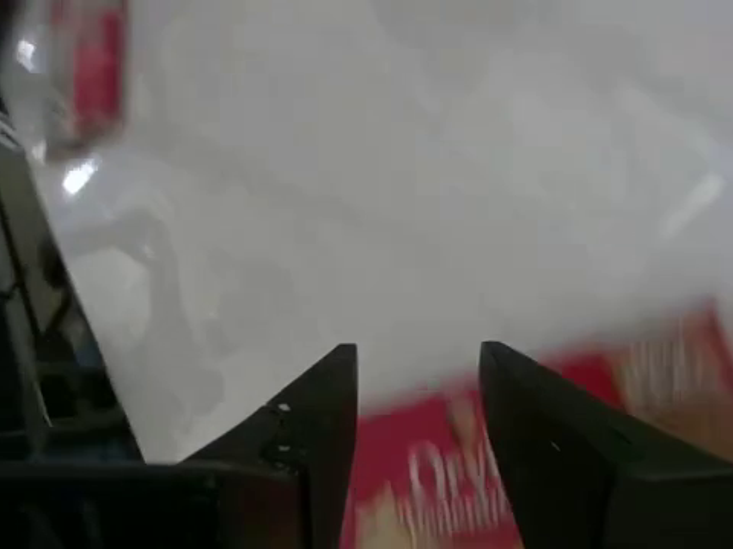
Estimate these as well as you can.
Of the point at (405, 459) and the point at (196, 147), which is a longer way from the camera? -> the point at (196, 147)
Which is farther away in this picture, the point at (336, 525) or the point at (275, 258)? -> the point at (275, 258)
Find the distance between the point at (434, 186) and the camera. -> around 19.8 centimetres
Going by depth from the camera, is the point at (581, 151) the nearer one relative to the point at (110, 95)? -> yes
Q: distance between the point at (434, 186) and the point at (196, 147)? -> around 16.6 centimetres
